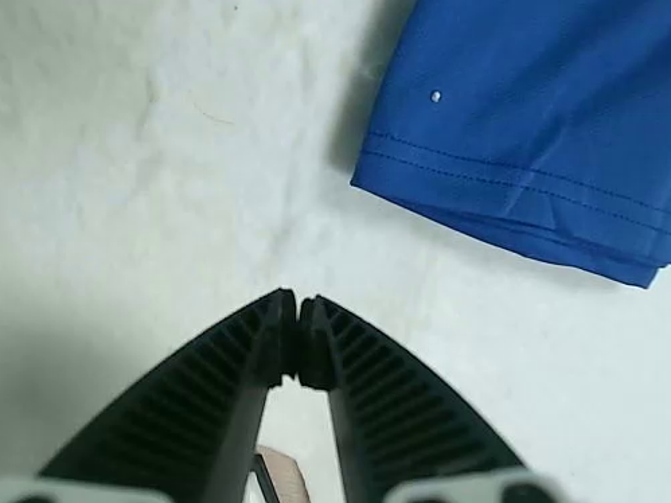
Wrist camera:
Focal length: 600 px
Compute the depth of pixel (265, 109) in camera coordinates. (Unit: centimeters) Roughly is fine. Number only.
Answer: 23
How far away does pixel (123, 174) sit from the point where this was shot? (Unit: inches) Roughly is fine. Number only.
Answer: 9
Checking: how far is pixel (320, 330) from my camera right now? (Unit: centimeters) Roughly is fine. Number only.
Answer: 12
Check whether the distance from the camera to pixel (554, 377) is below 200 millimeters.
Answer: No.
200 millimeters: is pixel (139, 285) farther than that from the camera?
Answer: Yes.
